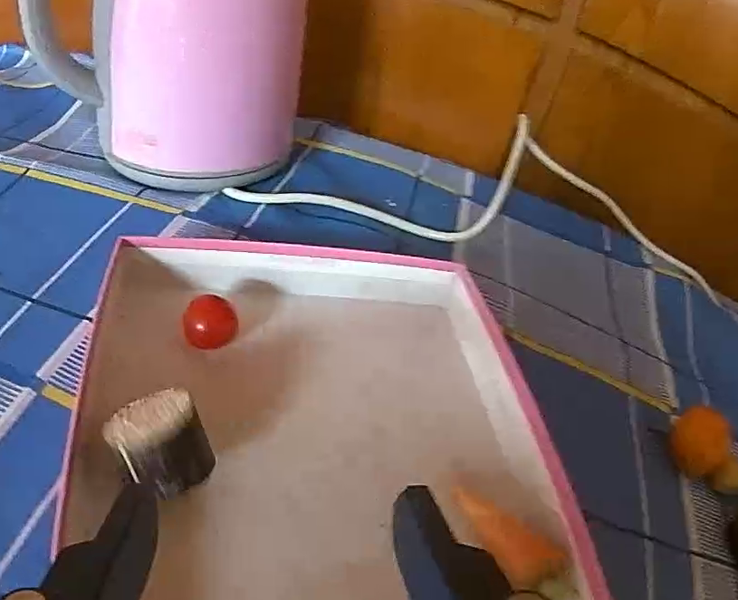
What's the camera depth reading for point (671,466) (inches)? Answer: 11.5
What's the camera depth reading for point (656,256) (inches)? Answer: 18.1
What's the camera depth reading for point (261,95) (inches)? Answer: 13.6
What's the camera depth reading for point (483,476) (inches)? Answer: 9.4
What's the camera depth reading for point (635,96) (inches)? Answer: 17.5
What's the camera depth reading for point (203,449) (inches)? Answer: 7.6
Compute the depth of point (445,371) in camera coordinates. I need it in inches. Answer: 11.2
